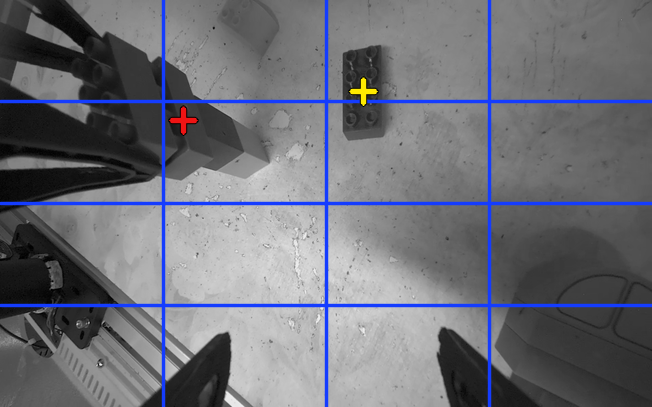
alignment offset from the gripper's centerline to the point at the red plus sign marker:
3.4 inches to the left and 2.8 inches up
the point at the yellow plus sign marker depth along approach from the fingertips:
5.6 inches
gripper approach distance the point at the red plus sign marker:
3.2 inches
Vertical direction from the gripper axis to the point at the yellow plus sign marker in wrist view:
up
